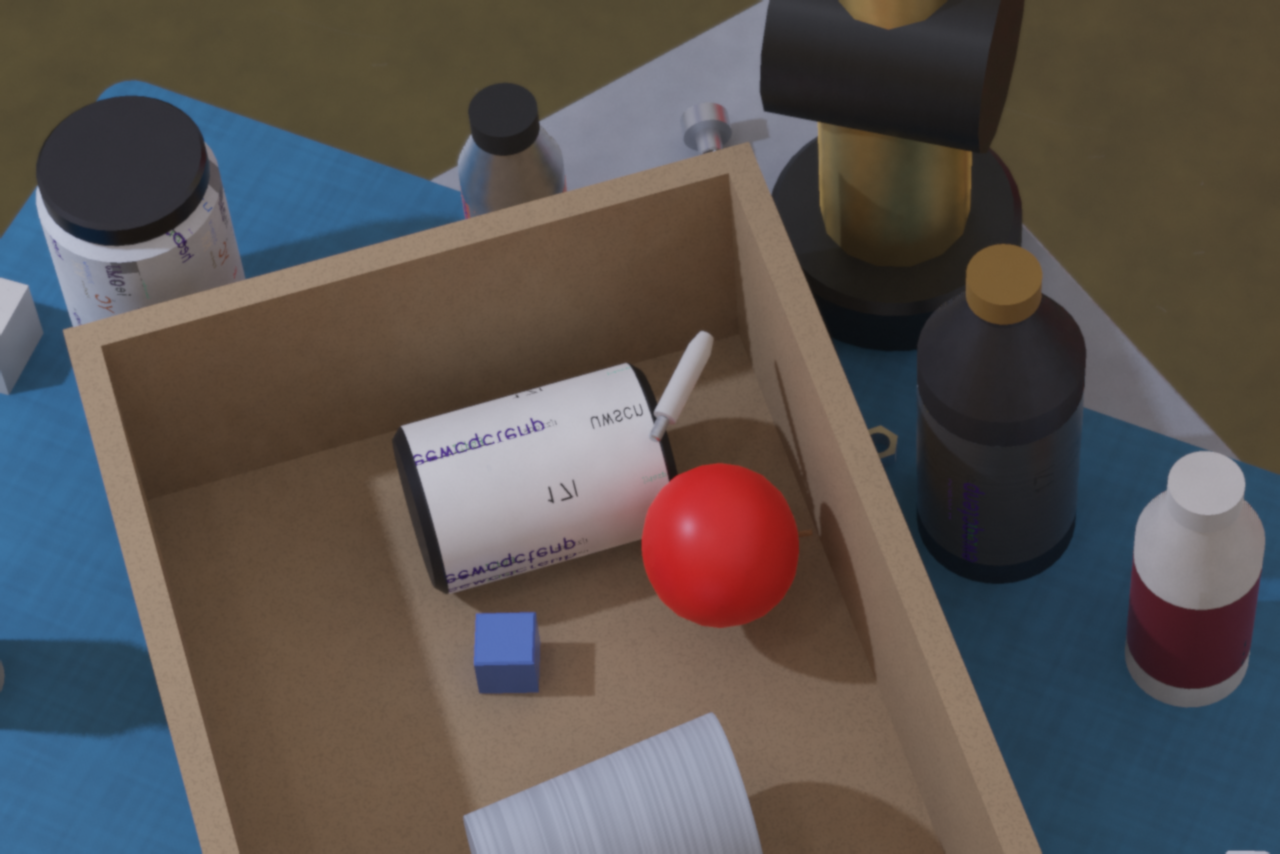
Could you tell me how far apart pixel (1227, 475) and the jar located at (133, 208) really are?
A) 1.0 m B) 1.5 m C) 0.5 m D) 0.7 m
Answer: C
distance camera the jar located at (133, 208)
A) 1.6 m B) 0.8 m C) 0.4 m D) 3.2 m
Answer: A
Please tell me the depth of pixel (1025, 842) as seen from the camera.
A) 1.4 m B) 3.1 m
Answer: A
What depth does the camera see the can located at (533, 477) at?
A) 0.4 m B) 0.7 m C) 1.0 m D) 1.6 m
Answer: D
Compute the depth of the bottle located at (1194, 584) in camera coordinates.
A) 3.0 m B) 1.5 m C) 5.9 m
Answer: B
